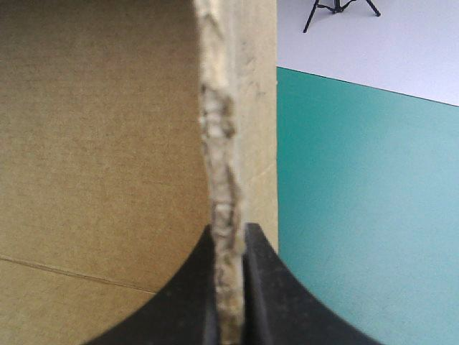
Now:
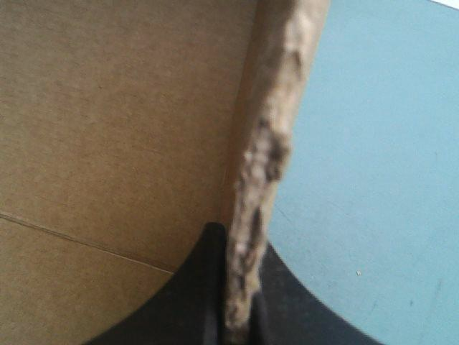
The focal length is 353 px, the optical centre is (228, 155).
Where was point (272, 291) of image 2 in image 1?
on the gripper
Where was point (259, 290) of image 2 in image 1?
on the gripper
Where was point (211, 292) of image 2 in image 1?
on the gripper
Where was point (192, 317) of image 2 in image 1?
on the gripper
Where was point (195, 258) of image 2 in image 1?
on the gripper
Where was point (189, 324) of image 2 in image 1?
on the gripper
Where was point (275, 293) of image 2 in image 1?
on the gripper
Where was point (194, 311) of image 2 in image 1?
on the gripper
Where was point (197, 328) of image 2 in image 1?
on the gripper
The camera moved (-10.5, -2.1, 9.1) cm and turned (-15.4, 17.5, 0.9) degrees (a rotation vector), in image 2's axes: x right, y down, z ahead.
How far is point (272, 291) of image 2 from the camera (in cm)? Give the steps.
Match in image 1: it moves with the camera, so can't triangulate
Estimated depth ~ 7.9 cm
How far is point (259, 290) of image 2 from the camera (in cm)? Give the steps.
Match in image 1: it moves with the camera, so can't triangulate
Estimated depth ~ 7.9 cm
